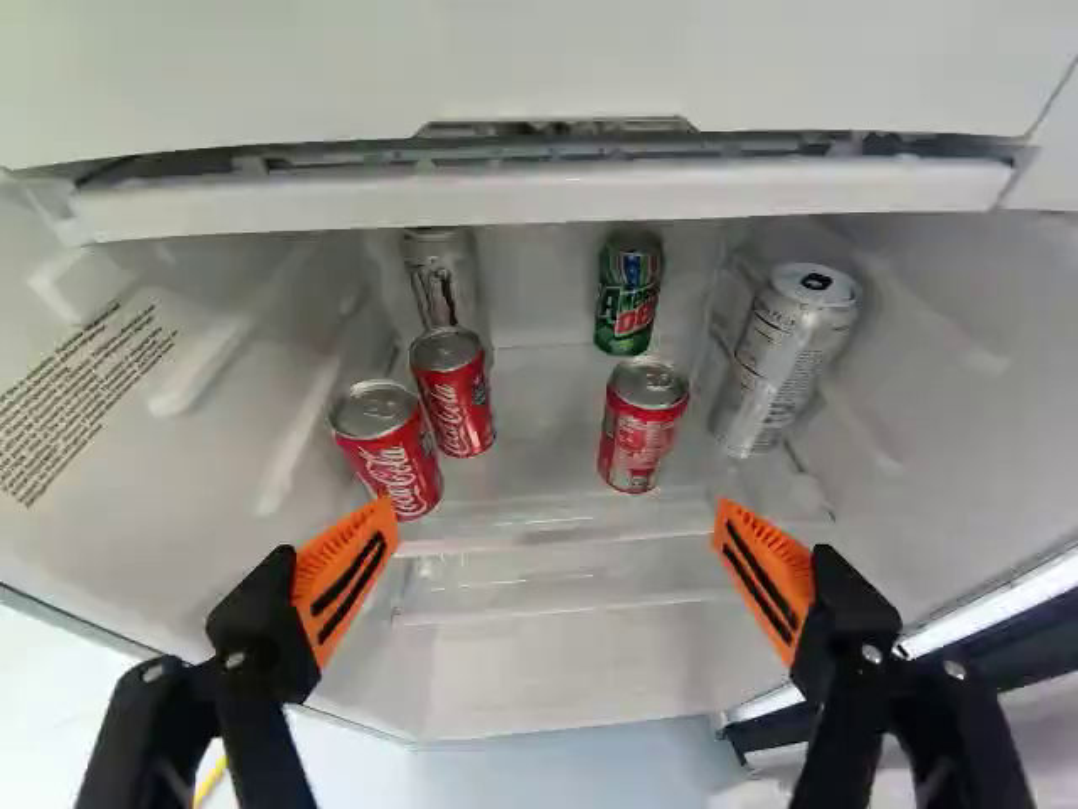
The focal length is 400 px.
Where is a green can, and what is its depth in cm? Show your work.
Location: (627, 295)
Endpoints: (598, 291), (658, 294)
Span in pixels = √((658 − 598)² + (294 − 291)²) = 60 px
True span ≈ 6.0 cm
Depth = focal length × true span ÷ span in pixels = 400 × 6.0 ÷ 60 = 40.0 cm
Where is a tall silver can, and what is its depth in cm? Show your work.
Location: (785, 361)
Endpoints: (721, 447), (831, 268)
Span in pixels = √((831 − 721)² + (447 − 268)²) = 210 px
True span ≈ 15.9 cm
Depth = focal length × true span ÷ span in pixels = 400 × 15.9 ÷ 210 = 30.3 cm
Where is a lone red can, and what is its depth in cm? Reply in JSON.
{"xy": [644, 428], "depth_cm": 27.5}
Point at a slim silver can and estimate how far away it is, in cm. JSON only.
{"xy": [443, 280], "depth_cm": 34.4}
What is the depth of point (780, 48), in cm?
10.8
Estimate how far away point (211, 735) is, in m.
0.104
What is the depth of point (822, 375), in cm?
31.1
